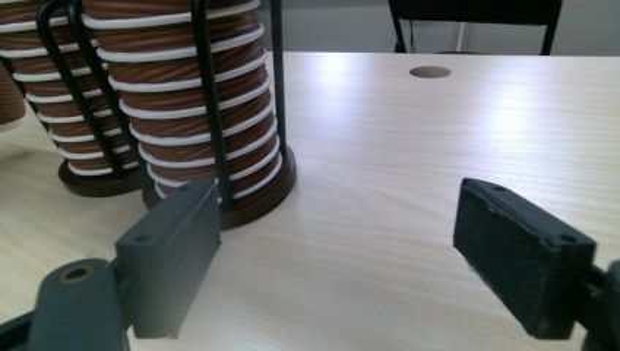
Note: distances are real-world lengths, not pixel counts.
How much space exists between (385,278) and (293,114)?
0.215 m

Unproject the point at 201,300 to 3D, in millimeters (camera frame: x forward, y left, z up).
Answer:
(155, 53, -62)

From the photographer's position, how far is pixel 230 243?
0.609 ft

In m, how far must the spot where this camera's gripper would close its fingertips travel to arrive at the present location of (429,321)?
0.075

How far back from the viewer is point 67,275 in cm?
6.0

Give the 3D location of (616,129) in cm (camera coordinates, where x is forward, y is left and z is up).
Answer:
(24.9, -24.1, 3.6)

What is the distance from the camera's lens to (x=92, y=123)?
209mm

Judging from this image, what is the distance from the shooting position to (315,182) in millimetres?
228

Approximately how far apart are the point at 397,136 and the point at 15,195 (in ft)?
1.029

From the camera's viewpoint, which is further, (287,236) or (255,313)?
(287,236)

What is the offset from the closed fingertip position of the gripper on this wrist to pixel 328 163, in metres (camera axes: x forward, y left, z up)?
(0.135, -0.006, 0.016)

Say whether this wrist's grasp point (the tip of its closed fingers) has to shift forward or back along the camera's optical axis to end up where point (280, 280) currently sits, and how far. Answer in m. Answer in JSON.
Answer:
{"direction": "forward", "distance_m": 0.049}

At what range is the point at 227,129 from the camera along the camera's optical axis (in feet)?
0.563

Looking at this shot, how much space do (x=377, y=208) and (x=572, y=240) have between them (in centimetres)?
13.6

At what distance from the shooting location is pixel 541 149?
23.5cm

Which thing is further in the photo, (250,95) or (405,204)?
(405,204)

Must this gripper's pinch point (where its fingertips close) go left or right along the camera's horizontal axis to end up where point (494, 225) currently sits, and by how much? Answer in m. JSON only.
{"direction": "right", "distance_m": 0.038}

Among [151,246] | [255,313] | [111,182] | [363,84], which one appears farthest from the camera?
[363,84]

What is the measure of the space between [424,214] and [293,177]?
90 millimetres

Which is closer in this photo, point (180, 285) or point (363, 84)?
point (180, 285)

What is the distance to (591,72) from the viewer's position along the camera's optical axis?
1.148 ft

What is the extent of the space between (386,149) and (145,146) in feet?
0.566

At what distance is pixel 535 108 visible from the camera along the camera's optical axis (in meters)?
0.289

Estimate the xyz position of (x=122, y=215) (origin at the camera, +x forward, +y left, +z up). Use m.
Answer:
(0.217, 0.128, -0.028)

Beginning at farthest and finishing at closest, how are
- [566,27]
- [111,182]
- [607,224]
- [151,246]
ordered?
[566,27] → [111,182] → [607,224] → [151,246]

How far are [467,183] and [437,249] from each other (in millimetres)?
87

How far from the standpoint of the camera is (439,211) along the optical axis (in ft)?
0.628
